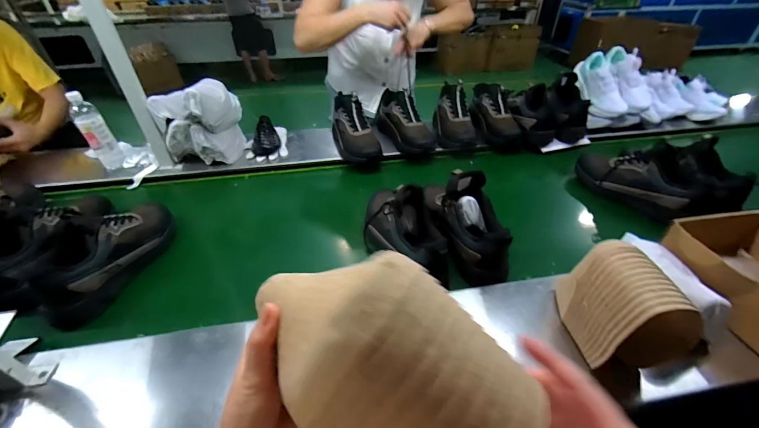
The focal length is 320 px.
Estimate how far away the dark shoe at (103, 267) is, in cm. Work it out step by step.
Edges: (163, 205), (47, 320)
True size across the view ~ 34.0 cm
Size in pixels = sqrt((163 - 47)**2 + (320 - 205)**2) = 163 px
Depth = focal length * true size / size in pixels = 320 * 34.0 / 163 = 66.7 cm
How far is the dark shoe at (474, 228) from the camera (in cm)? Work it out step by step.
Edges: (451, 172), (501, 282)
True size across the view ~ 26.1 cm
Size in pixels = sqrt((501 - 451)**2 + (282 - 172)**2) = 121 px
Depth = focal length * true size / size in pixels = 320 * 26.1 / 121 = 69.0 cm
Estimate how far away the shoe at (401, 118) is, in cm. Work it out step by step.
Edges: (386, 89), (425, 155)
True size across the view ~ 25.7 cm
Size in pixels = sqrt((425 - 386)**2 + (155 - 89)**2) = 77 px
Depth = focal length * true size / size in pixels = 320 * 25.7 / 77 = 106.8 cm
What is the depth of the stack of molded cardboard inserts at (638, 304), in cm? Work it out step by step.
Edges: (595, 244), (691, 351)
True size across the view ~ 21.1 cm
Size in pixels = sqrt((691 - 595)**2 + (351 - 244)**2) = 144 px
Depth = focal length * true size / size in pixels = 320 * 21.1 / 144 = 46.9 cm
